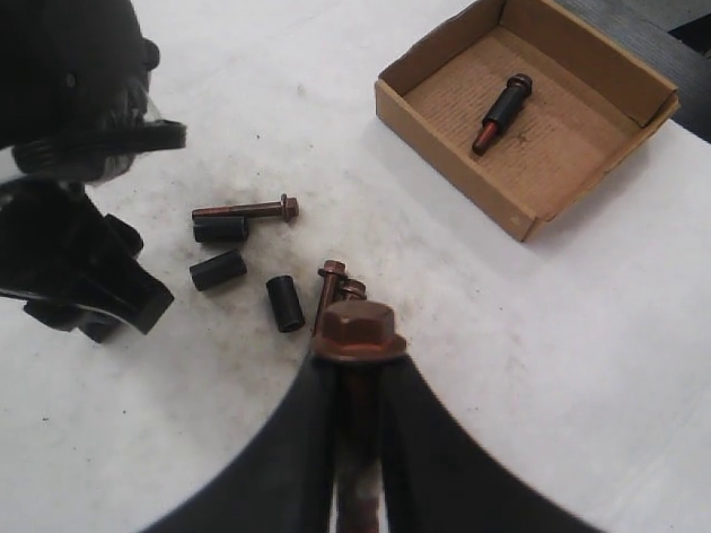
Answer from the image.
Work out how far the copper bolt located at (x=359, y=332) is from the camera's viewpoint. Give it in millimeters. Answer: ~112 mm
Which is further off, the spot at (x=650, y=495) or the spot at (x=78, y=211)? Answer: The spot at (x=650, y=495)
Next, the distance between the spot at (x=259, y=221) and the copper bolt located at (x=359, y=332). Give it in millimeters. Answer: ~295 mm
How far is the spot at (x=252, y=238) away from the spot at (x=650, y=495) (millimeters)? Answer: ~293 mm
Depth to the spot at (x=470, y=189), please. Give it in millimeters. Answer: ~391 mm
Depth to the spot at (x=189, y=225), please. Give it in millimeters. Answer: ~394 mm
